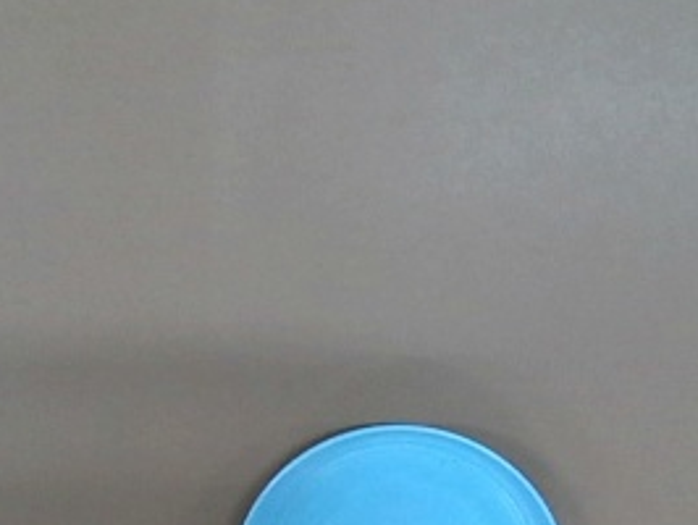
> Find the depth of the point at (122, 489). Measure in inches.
24.0in
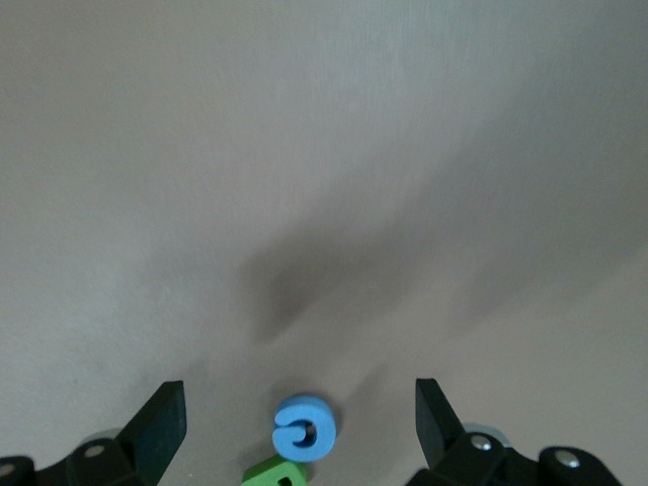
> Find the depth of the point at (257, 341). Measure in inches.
7.6in
